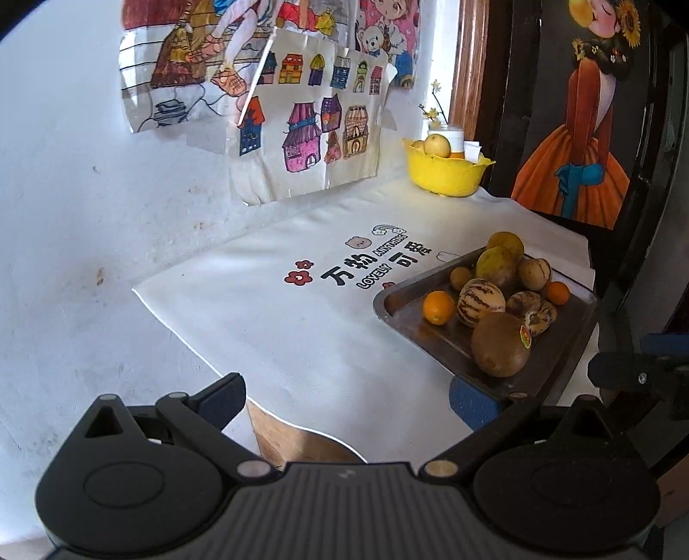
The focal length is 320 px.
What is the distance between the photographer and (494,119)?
79.4cm

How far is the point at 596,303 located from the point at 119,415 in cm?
49.8

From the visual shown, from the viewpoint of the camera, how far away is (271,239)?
1.445ft

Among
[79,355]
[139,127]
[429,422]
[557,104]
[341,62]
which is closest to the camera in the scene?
[429,422]

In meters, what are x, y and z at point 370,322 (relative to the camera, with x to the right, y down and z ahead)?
(0.023, 0.024, 0.314)

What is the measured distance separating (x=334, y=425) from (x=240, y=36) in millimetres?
439

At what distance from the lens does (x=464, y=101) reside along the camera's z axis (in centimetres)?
65.2

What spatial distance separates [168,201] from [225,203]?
0.288ft

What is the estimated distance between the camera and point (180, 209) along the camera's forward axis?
1.137 feet

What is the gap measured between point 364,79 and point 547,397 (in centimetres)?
57.6

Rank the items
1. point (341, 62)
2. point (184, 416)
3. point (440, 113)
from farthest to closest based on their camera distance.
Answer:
1. point (440, 113)
2. point (341, 62)
3. point (184, 416)

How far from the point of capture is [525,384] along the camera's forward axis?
256 mm

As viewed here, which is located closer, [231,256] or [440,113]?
[231,256]

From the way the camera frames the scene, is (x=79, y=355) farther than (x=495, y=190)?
No

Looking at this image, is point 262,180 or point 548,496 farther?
point 262,180

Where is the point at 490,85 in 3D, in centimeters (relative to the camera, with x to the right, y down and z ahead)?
(39.1, -58.3, 66.3)

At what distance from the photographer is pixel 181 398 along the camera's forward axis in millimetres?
89

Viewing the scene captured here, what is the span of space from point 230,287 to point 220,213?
0.13 m

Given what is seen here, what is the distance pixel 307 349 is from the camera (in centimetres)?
27.8

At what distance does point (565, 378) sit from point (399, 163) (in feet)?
2.10

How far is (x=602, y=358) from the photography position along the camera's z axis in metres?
0.13

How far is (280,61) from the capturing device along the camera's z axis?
33.7cm

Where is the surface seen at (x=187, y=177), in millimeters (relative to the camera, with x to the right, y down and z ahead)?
(-195, -148, 334)
